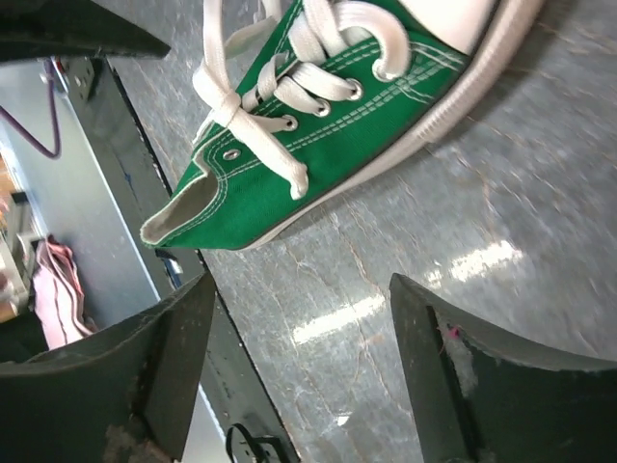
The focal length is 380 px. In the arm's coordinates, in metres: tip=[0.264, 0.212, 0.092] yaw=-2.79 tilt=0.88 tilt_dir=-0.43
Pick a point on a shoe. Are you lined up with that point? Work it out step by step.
Shoe: at (354, 84)
Where the gripper would land if lowered straight down: (399, 236)
Offset right in the image ≈ -0.003 m
Offset up in the image ≈ 0.077 m
Image right, in the arm's axes = (cos(yaw), sin(yaw)) = (cos(-2.79), sin(-2.79)) = (-0.939, -0.344)
Image up, in the arm's axes = (-sin(yaw), cos(yaw)) = (0.344, -0.939)
Move = offset right × image right + offset up × image up = -0.003 × (-0.939, -0.344) + 0.077 × (0.344, -0.939) = (0.029, -0.071) m
Goal = tip + move = (0.264, 0.212) + (0.029, -0.071) = (0.293, 0.141) m
Length of the move = √(0.029² + (-0.071)²) = 0.077 m
Lined up (within 0.02 m)? 0.077 ≥ 0.02, so no
